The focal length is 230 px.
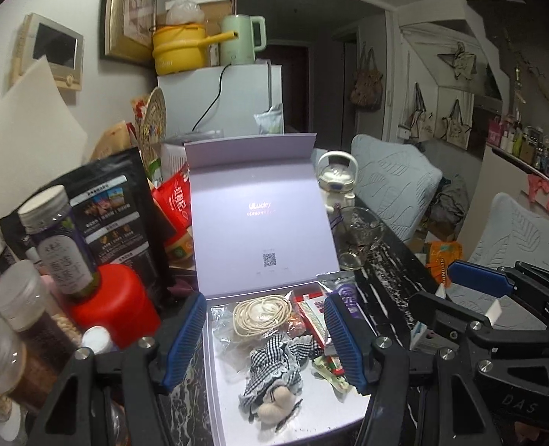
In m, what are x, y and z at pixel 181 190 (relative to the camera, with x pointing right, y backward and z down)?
(-0.195, -0.460, -0.070)

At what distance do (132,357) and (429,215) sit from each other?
2217 mm

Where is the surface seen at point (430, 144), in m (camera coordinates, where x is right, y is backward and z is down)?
(1.505, -1.791, -0.774)

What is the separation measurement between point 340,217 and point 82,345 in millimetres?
423

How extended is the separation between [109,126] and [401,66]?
2.053 metres

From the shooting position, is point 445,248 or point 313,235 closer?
point 313,235

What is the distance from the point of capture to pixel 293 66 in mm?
3120

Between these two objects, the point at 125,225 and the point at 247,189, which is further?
the point at 247,189

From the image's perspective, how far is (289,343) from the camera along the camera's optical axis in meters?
0.261

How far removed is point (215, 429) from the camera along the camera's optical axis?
0.166 meters

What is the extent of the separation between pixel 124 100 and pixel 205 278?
702 millimetres

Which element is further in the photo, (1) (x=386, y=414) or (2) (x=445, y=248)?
(2) (x=445, y=248)

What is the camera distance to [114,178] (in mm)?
250

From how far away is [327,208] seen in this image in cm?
49.0

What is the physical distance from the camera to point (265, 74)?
81.1 cm

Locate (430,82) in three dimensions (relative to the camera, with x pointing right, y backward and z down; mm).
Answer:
(1449, -1499, -1309)

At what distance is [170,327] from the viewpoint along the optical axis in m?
0.081

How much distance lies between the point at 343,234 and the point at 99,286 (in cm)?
39.2

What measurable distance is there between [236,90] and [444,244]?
1.507 metres

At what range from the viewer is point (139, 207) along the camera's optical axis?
0.933 feet

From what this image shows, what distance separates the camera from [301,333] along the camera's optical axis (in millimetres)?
295

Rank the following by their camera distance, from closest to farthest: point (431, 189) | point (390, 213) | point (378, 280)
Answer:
1. point (378, 280)
2. point (431, 189)
3. point (390, 213)

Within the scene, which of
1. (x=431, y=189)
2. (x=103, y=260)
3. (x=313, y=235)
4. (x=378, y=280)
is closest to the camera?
(x=103, y=260)
